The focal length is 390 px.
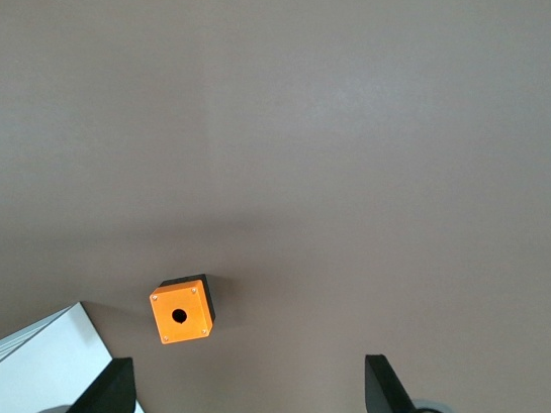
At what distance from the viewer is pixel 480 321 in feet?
1.997

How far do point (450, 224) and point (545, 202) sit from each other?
0.472ft

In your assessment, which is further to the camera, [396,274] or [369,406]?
[396,274]

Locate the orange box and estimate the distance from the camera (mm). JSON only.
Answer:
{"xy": [182, 316], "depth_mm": 563}

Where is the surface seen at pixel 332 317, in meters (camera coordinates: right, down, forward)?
(0.090, 0.177, 0.614)

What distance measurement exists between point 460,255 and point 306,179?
0.869ft

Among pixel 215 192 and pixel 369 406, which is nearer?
pixel 369 406

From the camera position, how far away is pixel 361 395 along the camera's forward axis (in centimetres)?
63.1

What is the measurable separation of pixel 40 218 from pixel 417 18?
631mm

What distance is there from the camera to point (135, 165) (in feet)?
1.934

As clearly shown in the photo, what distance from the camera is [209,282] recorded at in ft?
2.006

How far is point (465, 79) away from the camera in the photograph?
1.838 ft

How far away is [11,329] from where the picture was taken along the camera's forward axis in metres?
0.629

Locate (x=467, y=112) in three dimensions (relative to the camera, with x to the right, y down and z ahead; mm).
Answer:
(278, -136, 566)

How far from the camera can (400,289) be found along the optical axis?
0.605 meters

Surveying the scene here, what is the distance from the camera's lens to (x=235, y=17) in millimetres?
557

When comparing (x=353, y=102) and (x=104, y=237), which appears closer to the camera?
(x=353, y=102)

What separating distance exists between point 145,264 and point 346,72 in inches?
16.46
